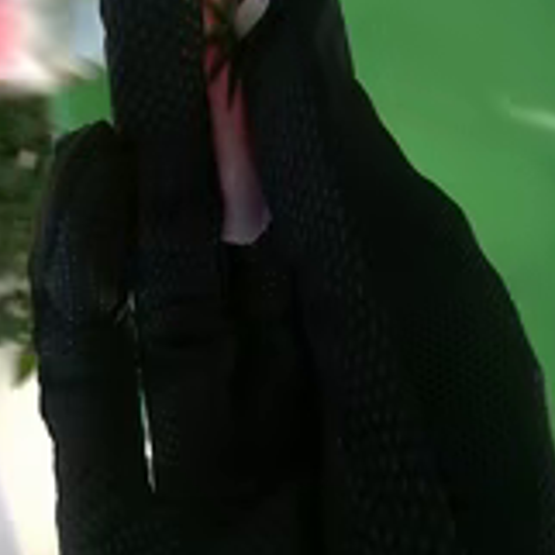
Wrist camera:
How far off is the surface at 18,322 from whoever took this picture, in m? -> 2.41 m
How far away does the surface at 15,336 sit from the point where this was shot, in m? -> 2.39 m
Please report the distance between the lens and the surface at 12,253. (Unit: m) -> 2.35 m
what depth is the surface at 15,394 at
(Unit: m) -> 2.38 m
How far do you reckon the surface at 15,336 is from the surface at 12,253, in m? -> 0.31 m
